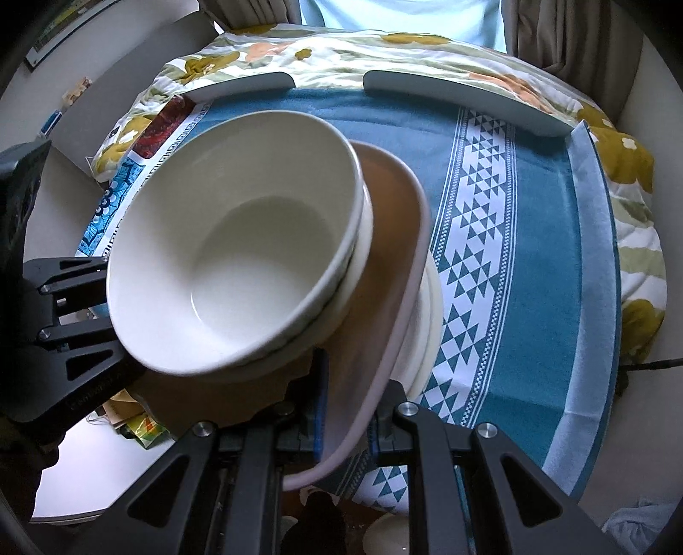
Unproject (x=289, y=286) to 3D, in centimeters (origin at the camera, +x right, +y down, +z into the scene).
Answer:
(-2.4, -0.2, 11.5)

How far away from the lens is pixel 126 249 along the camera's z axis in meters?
0.089

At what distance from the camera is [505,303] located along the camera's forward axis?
16.3cm

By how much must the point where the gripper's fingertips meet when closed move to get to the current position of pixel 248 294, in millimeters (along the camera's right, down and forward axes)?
(-45, -35, -12)

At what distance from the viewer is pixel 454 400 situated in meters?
0.150

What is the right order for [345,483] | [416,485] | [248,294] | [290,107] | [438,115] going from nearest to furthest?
[416,485] → [248,294] → [345,483] → [438,115] → [290,107]

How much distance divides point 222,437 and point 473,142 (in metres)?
0.304

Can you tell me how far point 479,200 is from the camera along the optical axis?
0.194 meters

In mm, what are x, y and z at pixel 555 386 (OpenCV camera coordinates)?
(155, 70, 135)

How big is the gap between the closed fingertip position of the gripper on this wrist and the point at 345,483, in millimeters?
92

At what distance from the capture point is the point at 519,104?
188mm

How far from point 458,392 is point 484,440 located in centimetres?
10.0

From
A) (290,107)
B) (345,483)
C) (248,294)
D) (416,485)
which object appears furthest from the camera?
(290,107)

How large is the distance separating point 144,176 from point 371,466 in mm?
483

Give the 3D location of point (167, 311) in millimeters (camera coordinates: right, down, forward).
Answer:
(-81, 9, 102)

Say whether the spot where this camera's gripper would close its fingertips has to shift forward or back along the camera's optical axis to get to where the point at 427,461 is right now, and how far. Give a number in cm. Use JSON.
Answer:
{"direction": "back", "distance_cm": 7.5}

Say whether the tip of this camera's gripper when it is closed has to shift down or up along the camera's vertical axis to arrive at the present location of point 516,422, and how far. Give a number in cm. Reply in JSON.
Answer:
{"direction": "down", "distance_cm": 5.3}

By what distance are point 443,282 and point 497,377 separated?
0.256 feet

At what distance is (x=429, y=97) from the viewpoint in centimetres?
24.3

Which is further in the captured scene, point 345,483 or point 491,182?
point 491,182

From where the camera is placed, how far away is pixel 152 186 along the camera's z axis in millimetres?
98

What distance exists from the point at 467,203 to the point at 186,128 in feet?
1.474

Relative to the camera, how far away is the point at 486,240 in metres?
0.182

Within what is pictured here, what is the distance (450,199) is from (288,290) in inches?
6.35

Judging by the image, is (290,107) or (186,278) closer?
(186,278)

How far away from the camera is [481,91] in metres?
0.201

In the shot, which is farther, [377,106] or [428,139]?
[377,106]
